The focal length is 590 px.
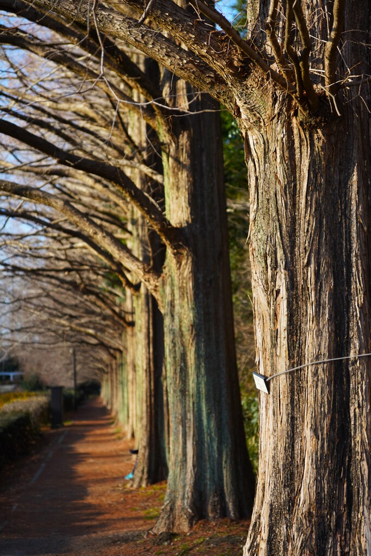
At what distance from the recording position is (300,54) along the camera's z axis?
3.91 meters

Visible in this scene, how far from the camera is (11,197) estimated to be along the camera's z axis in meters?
10.8

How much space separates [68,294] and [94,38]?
48.9 feet

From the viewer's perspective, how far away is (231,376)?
25.6 ft

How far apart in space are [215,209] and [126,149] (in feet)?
17.4

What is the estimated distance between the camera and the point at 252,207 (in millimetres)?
4375

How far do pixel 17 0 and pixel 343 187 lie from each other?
16.8 feet

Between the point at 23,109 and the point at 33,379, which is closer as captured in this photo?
the point at 23,109

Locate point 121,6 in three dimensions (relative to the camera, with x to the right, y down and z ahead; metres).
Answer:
(-0.84, -3.55, 7.79)

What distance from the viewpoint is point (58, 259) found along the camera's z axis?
12961 mm

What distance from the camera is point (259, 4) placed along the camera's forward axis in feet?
14.6

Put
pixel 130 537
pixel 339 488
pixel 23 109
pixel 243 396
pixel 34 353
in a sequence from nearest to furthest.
1. pixel 339 488
2. pixel 130 537
3. pixel 23 109
4. pixel 243 396
5. pixel 34 353

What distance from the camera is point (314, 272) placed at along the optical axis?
13.1 ft

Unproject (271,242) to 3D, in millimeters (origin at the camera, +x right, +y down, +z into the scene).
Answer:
(605, -246, 4168)

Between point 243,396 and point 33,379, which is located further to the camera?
point 33,379

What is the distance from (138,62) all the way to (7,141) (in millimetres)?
3213

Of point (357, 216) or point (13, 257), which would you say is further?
point (13, 257)

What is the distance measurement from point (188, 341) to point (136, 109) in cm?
334

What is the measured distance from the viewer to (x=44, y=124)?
8.91 metres

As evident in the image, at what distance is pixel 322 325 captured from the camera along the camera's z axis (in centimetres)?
395

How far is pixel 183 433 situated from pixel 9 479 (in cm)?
790

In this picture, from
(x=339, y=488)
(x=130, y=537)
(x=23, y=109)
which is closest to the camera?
(x=339, y=488)

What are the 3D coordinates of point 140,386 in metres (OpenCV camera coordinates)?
(-0.93, 2.27, 12.39)
